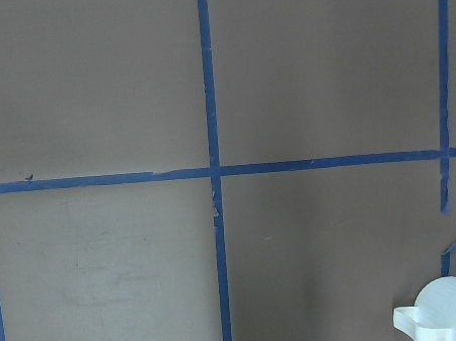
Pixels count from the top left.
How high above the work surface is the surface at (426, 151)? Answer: Approx. 0 cm.
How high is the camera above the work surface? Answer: Approx. 49 cm.
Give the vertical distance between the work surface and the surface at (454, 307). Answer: Approx. 7 cm.
